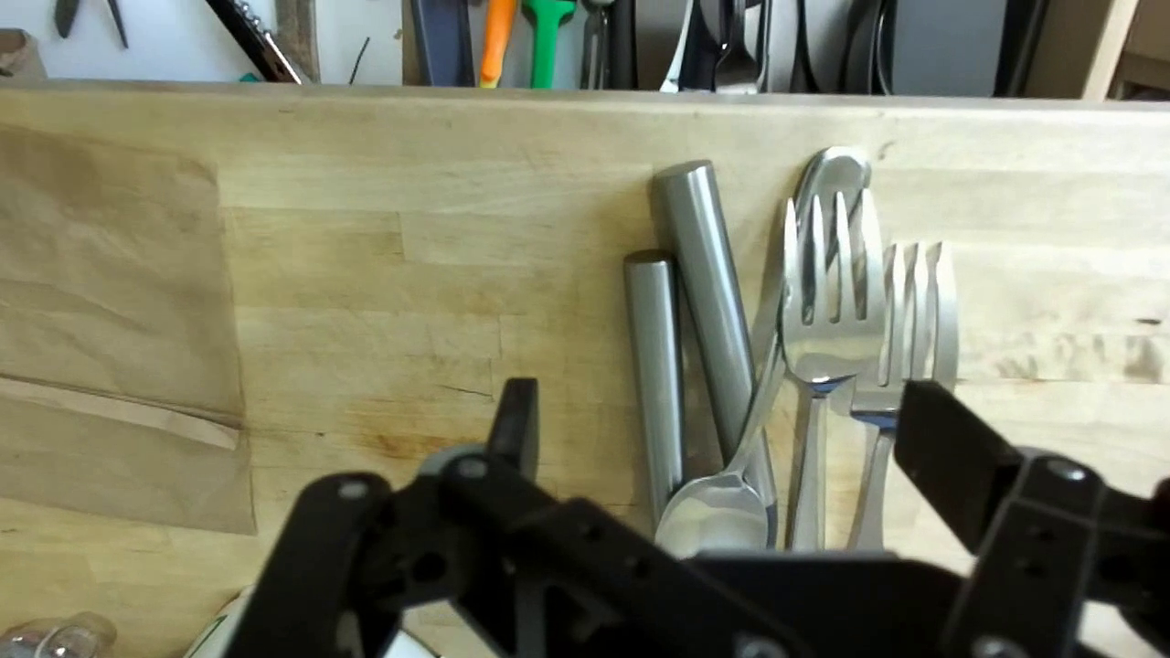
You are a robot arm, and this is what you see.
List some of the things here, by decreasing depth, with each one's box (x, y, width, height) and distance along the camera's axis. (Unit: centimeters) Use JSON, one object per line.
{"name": "silver spoon", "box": [580, 0, 34, 90], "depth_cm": 41.7}
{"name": "black handled utensil", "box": [608, 0, 30, 90], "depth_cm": 40.5}
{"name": "black handled utensil", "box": [410, 0, 67, 87], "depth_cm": 39.5}
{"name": "brown paper bag", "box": [0, 127, 254, 405], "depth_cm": 30.0}
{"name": "silver spoon", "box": [654, 334, 132, 224], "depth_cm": 29.6}
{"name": "silver fork", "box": [847, 243, 111, 307], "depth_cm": 27.4}
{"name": "silver fork", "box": [781, 189, 105, 362], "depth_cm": 27.2}
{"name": "metal rod", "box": [624, 250, 60, 274], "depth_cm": 26.9}
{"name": "silver spoon", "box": [795, 146, 77, 120], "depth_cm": 25.7}

